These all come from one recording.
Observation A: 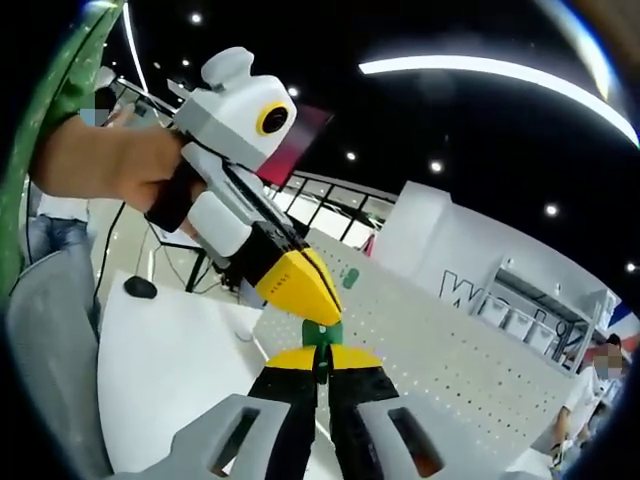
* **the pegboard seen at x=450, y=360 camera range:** 10 inches.
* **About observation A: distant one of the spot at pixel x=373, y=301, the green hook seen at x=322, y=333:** The spot at pixel x=373, y=301.
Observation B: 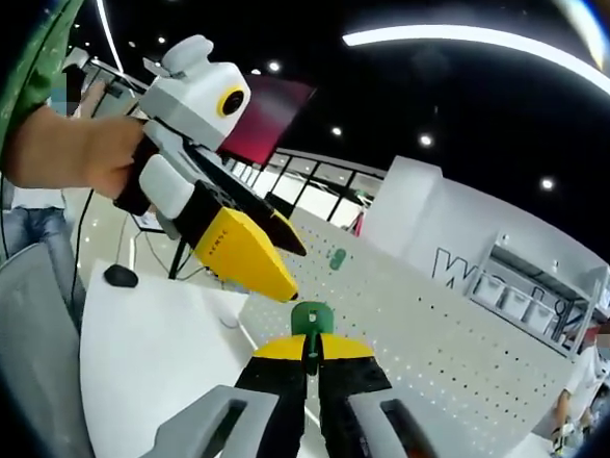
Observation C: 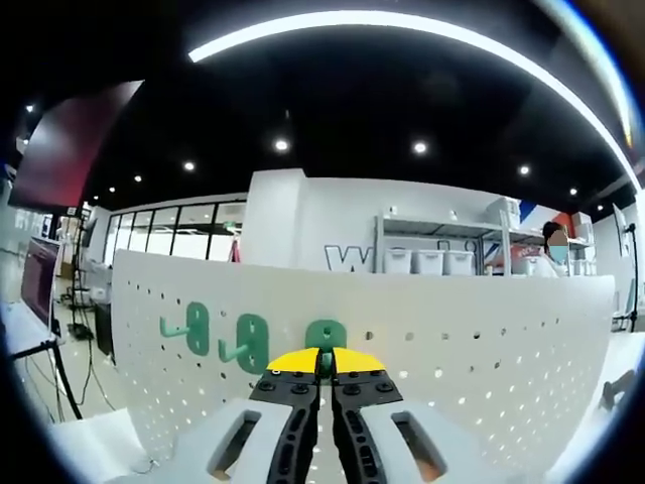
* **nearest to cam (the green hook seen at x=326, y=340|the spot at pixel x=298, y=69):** The green hook seen at x=326, y=340.
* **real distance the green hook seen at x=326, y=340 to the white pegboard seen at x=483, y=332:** 6 inches.
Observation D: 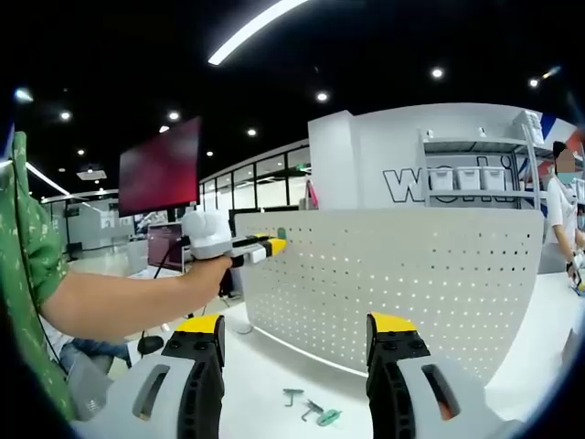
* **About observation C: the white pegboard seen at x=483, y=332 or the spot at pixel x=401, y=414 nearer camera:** The spot at pixel x=401, y=414.
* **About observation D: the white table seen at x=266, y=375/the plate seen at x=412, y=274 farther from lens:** The white table.
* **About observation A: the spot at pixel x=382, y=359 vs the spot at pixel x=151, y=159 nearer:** The spot at pixel x=151, y=159.
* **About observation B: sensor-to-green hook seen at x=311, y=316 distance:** 5 inches.
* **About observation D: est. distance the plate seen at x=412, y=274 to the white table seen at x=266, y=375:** 15 inches.
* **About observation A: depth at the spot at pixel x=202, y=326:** 18 inches.
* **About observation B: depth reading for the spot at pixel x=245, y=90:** 6 inches.
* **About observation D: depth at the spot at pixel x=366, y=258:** 12 inches.
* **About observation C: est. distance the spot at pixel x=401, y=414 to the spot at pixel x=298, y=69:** 93 inches.
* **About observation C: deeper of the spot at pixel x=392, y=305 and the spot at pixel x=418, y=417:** The spot at pixel x=392, y=305.
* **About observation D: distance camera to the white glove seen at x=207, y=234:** 10 inches.
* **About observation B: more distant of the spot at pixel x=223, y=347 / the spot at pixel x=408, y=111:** The spot at pixel x=408, y=111.
